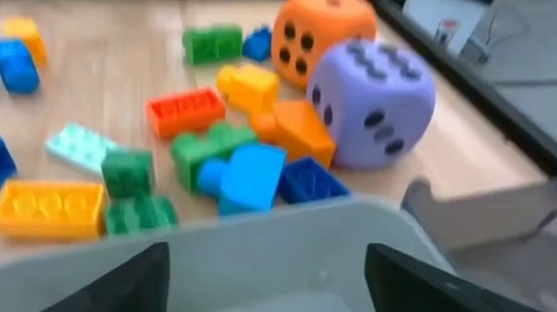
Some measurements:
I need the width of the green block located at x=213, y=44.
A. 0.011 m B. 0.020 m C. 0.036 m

C.

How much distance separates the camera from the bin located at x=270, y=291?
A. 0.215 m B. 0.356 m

A.

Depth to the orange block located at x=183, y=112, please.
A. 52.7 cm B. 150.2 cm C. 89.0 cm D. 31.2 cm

D.

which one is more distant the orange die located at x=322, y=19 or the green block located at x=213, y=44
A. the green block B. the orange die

A.

